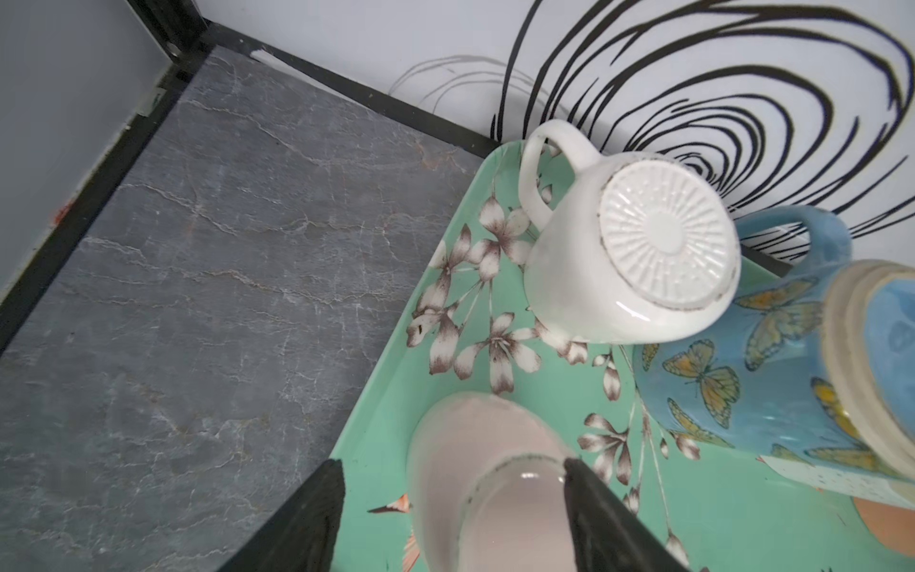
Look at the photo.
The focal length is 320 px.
What planar move lines the claw up with the white mug at x=618, y=258, no forward motion? Answer in mm. Roughly is fine. Answer in a sentence.
The in-plane displacement between the gripper axis and the white mug at x=618, y=258 amounts to 74 mm right and 34 mm up.

how much further forward from fingertips to the white mug at x=618, y=258
Answer in mm. Roughly is fine. Answer in a sentence.
The forward offset of the white mug at x=618, y=258 from the gripper's fingertips along the approach axis is 72 mm.

